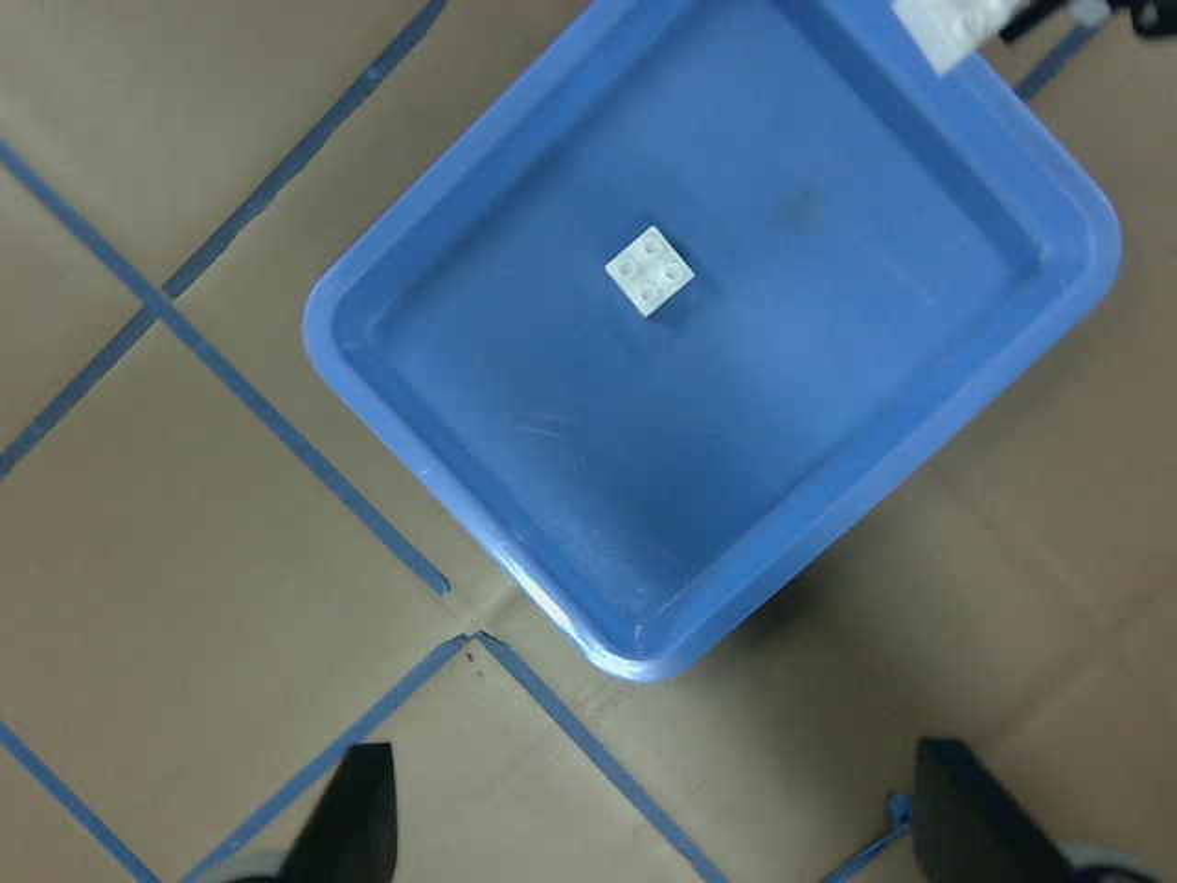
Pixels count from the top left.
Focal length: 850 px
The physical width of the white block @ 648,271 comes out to 0.03 m.
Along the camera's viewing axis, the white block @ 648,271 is 0.42 m out.
